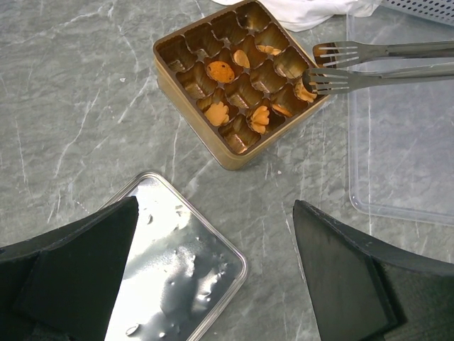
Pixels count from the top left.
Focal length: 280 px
**I'm trying to figure out which is closer to the gripper's fingertips, the square golden-brown divided tin at <230, 67> or the lid at <401, 124>. Which is it?
Options: the lid | the square golden-brown divided tin**
the square golden-brown divided tin

**in this photo, which way does the lid at <401, 124> have to slide to end up at the metal tray at <185, 271>: right or left?
Options: left | right**
left

**Given the square golden-brown divided tin at <230, 67>, is the metal tray at <185, 271> down or up from it in the picture?
Options: down | up**
down

**Is a 80 millimetres forward movement of the gripper going to overshoot the metal tray at <185, 271> with the fingertips?
Options: No | Yes**
Yes

